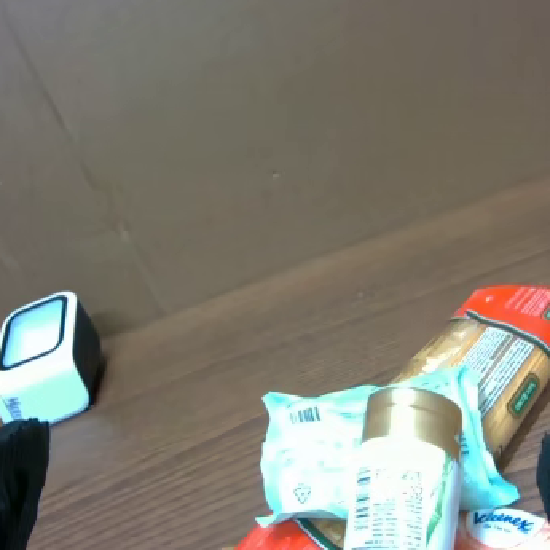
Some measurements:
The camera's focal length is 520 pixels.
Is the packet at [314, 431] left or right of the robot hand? Right.
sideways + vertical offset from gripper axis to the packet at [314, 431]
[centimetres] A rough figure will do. Right by 1 cm; down by 14 cm.
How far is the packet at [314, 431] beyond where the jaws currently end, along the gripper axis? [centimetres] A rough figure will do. 15 cm.
